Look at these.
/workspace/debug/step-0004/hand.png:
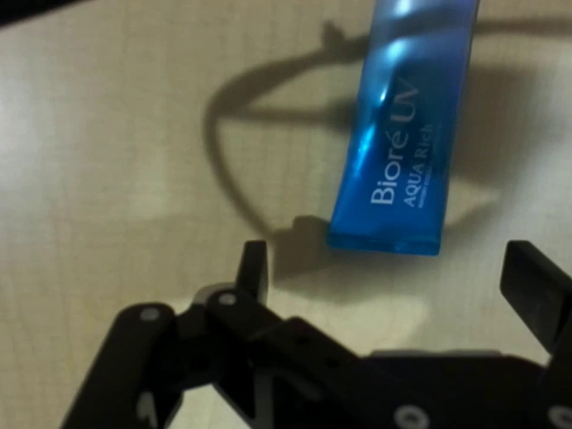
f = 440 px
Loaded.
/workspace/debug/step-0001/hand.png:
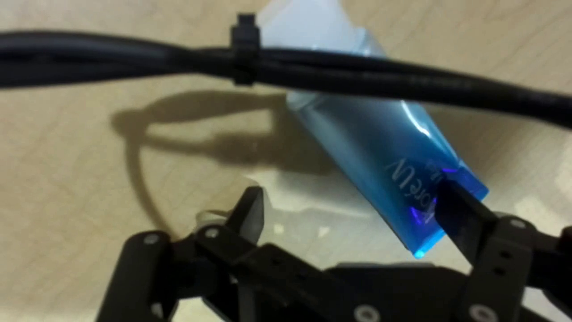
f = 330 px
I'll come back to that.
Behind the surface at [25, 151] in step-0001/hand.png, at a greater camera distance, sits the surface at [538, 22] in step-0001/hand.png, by 2.5 cm.
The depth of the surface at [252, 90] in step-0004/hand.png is 18.7 cm.
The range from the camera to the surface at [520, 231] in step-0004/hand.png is 22.2 cm.
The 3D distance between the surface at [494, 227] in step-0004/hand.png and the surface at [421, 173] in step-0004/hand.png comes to 6.3 cm.
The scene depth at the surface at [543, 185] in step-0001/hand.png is 19.2 cm.
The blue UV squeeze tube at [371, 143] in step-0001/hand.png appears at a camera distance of 13.4 cm.
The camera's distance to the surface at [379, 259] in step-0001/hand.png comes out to 18.6 cm.
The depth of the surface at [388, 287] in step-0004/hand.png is 21.6 cm.
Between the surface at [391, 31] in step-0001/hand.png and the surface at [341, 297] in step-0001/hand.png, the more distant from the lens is the surface at [391, 31] in step-0001/hand.png.
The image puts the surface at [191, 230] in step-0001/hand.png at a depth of 15.6 cm.
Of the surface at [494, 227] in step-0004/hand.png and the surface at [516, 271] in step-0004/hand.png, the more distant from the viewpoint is the surface at [494, 227] in step-0004/hand.png.
